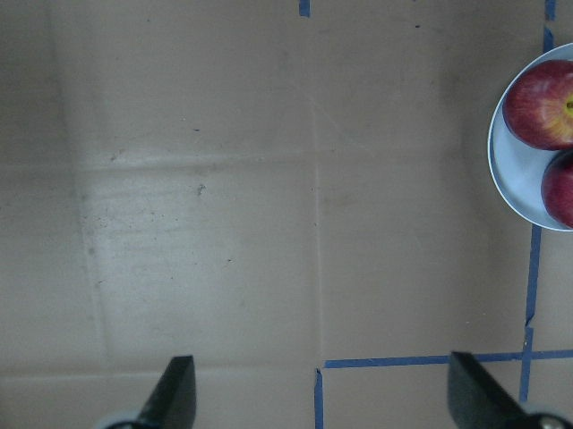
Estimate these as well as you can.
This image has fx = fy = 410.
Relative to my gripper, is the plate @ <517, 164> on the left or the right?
right

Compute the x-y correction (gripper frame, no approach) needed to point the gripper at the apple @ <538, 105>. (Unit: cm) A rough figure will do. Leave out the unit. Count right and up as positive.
20, 13

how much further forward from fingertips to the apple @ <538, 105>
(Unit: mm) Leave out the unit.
197

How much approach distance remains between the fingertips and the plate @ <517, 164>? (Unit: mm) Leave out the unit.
265

